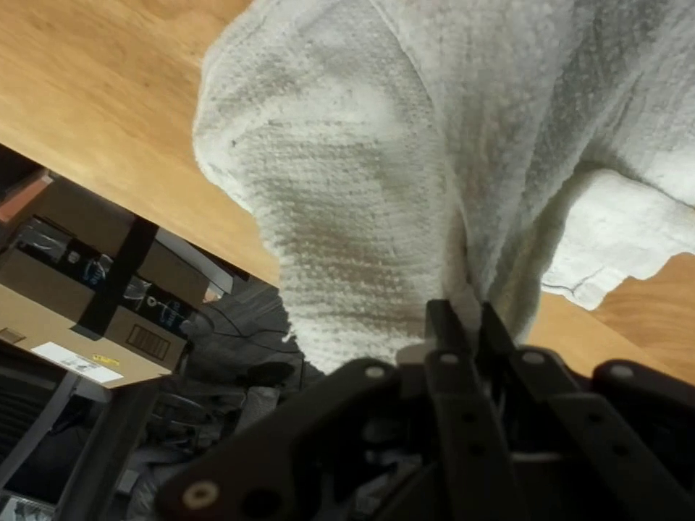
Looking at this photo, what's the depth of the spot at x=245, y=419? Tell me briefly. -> Around 282.9 cm.
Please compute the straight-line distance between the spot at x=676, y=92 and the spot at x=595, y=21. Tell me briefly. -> Estimated: 4.7 cm.
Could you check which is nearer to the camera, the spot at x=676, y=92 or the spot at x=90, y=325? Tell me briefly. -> Pretty sure it's the spot at x=676, y=92.
